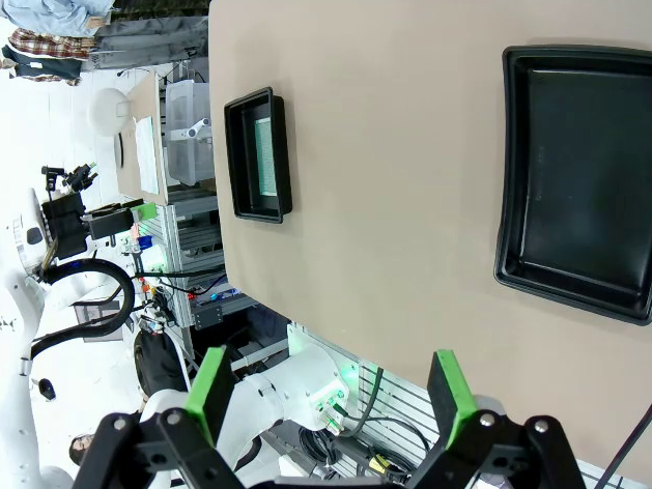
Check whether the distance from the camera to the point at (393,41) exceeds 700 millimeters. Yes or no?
no
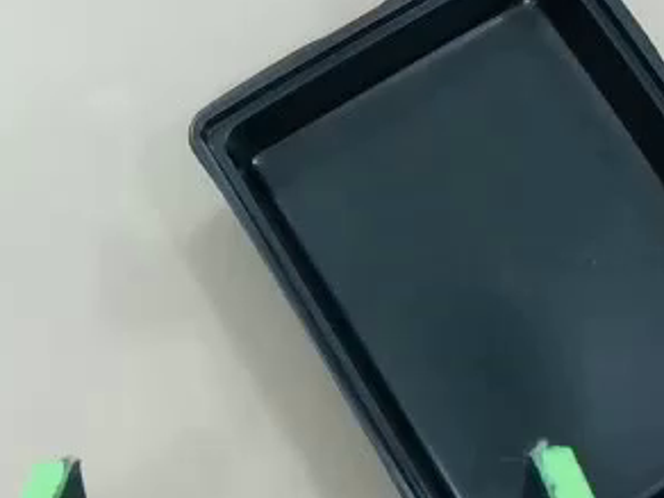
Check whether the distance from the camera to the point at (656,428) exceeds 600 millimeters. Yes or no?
no
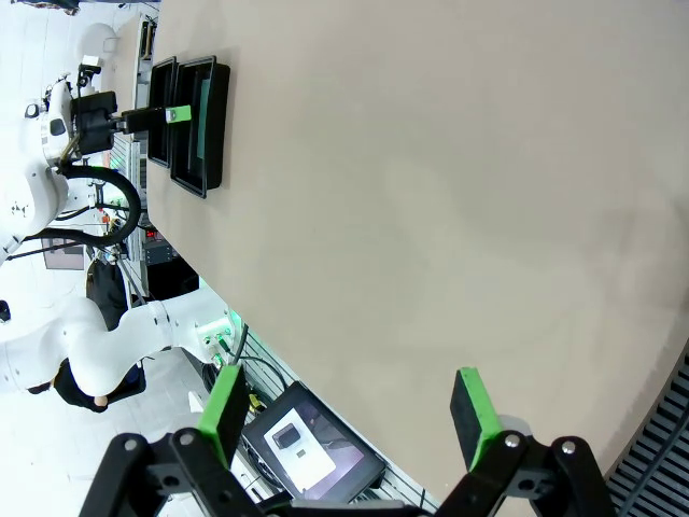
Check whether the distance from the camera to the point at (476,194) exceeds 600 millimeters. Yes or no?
no
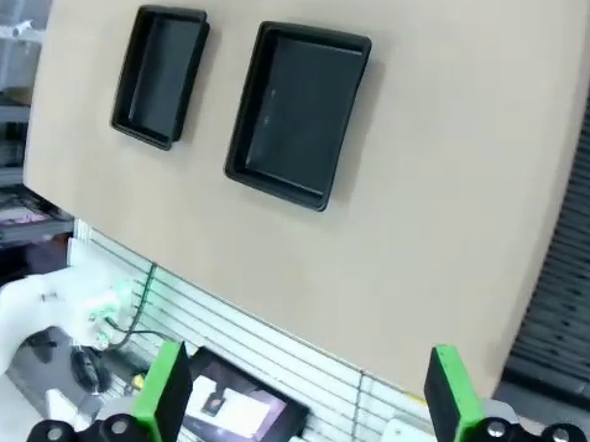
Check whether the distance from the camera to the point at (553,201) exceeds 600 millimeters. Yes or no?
no
